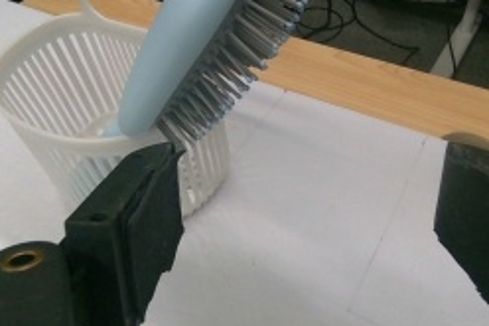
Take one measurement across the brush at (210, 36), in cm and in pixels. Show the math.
Real span: about 4.0 cm
Endpoints: (160, 11), (264, 63)
Span in pixels = sqrt((264 - 160)^2 + (63 - 11)^2) = 116 px
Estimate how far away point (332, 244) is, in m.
0.266
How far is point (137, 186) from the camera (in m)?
0.080
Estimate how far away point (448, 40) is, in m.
1.491
